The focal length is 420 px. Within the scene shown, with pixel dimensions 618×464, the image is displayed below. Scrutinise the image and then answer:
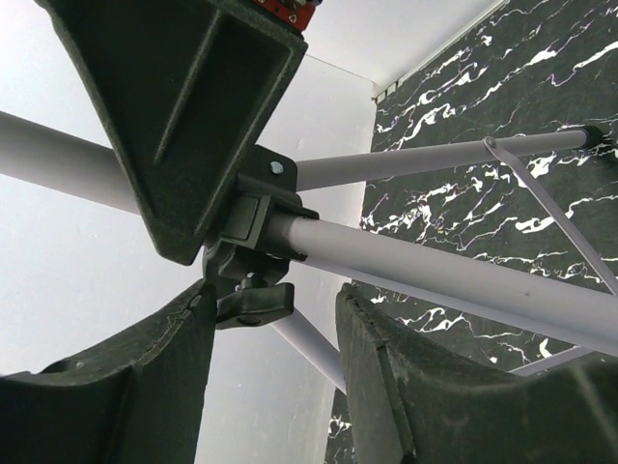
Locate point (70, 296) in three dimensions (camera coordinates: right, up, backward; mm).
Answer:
(-293, -79, -492)

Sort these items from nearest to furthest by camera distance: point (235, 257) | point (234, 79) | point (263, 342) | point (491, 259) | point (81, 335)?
point (234, 79) < point (235, 257) < point (491, 259) < point (81, 335) < point (263, 342)

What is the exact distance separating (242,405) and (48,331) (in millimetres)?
259

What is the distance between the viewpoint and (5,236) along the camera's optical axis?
1.556 feet

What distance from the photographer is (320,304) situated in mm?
621

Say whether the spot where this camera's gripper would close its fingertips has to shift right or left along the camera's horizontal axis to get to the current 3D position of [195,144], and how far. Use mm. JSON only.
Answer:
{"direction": "left", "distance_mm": 22}

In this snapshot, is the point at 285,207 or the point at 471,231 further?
the point at 471,231

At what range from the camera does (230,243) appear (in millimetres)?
139

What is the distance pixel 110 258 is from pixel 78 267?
0.127 ft

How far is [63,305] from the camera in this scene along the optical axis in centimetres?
48.6

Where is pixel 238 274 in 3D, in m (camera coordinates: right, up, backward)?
(-0.025, -0.015, -0.145)

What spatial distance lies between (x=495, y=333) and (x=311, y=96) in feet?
1.56

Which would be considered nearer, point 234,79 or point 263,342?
point 234,79

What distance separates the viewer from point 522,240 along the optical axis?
0.38 meters

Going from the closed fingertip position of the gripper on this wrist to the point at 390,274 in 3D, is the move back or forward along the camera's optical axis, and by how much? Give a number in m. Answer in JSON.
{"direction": "back", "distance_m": 0.020}

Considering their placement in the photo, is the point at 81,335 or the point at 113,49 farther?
the point at 81,335

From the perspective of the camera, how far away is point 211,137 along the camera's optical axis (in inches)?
4.84

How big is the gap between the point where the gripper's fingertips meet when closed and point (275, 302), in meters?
0.02

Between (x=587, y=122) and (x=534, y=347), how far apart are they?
0.629ft

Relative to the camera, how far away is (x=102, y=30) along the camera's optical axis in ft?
0.34

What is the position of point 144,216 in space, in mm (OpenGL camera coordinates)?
(-52, 5, -129)

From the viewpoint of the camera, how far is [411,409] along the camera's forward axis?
0.207ft

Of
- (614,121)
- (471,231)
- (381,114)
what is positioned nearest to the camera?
(614,121)

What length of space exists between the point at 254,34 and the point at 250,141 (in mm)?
29

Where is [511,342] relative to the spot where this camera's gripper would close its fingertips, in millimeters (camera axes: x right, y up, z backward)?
(182, -74, -212)

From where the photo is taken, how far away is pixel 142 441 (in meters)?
0.07

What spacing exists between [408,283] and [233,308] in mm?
57
